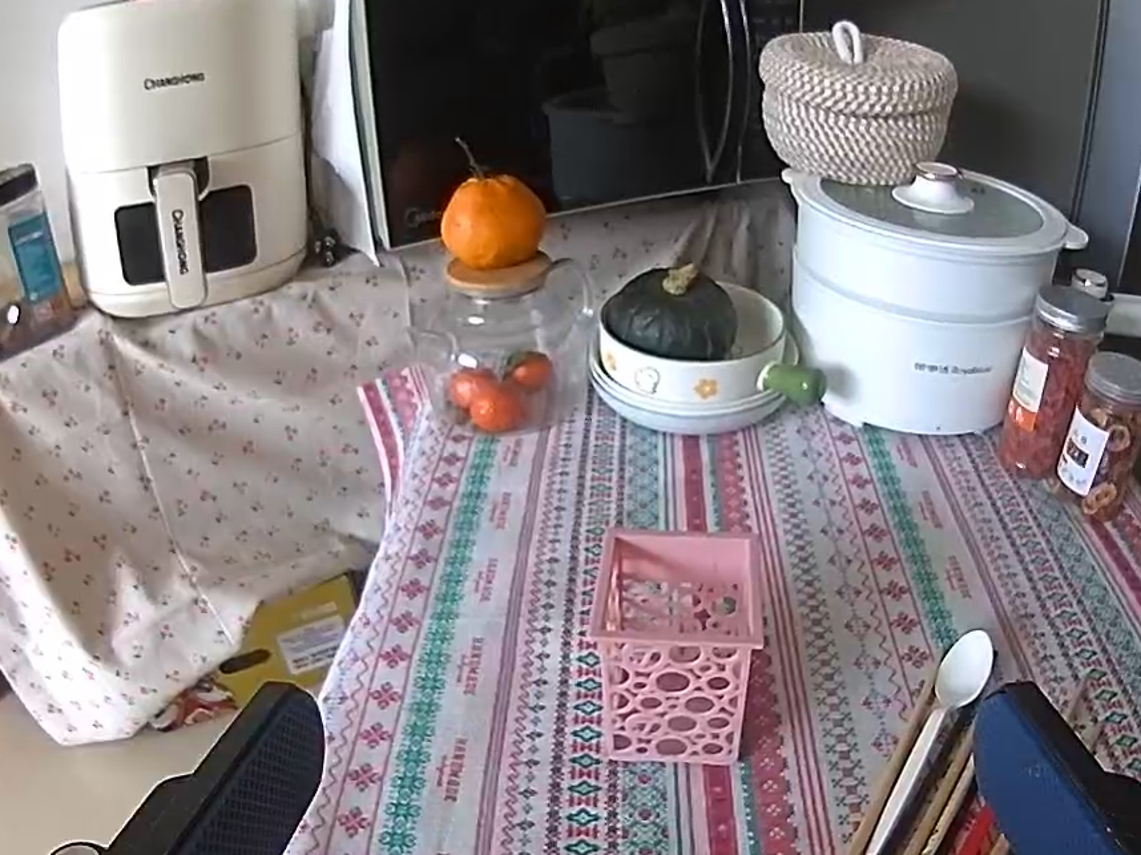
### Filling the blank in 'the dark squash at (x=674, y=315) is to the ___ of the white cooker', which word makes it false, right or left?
Right.

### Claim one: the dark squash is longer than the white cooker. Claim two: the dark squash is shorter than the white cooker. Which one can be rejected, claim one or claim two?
Claim one.

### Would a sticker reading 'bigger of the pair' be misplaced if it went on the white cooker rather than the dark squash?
No.

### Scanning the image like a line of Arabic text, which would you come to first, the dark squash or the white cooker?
The white cooker.

